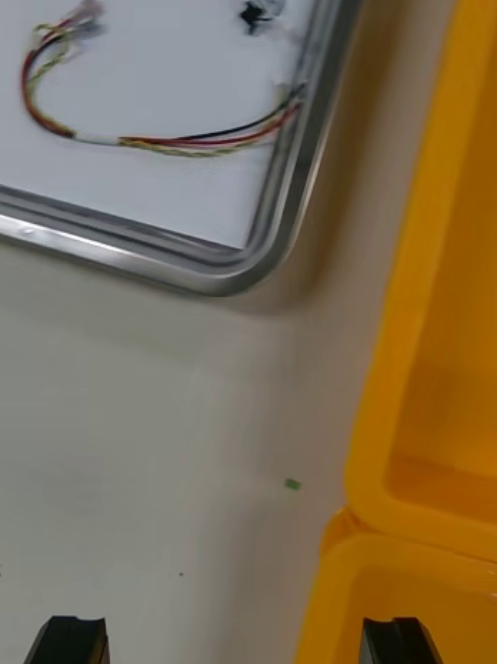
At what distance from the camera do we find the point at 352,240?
0.294 m

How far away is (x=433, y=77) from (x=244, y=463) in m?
0.219

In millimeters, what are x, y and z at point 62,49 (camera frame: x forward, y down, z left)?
(309, -153, 101)

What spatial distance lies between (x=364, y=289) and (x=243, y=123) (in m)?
0.107

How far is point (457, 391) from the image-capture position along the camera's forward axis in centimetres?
28.7

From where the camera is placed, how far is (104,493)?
308 millimetres

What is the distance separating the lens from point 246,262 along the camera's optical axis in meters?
0.295

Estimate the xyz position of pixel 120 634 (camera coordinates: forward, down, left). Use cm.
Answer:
(31.0, 17.3, 7.3)

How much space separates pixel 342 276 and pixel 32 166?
18.0 centimetres

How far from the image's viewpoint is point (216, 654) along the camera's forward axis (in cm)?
30.5

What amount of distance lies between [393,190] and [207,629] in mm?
256

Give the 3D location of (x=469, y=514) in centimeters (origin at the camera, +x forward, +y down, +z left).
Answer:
(23.0, 7.6, -9.1)

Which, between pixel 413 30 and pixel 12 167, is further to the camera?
pixel 12 167

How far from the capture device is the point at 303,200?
295 mm

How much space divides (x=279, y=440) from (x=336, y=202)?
0.128 meters

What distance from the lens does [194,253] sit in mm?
304

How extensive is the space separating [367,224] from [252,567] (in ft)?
0.633

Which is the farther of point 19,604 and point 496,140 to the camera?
point 19,604

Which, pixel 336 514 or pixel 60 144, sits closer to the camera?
pixel 336 514

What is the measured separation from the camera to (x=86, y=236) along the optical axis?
309 millimetres

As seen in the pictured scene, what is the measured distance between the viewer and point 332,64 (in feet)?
0.937
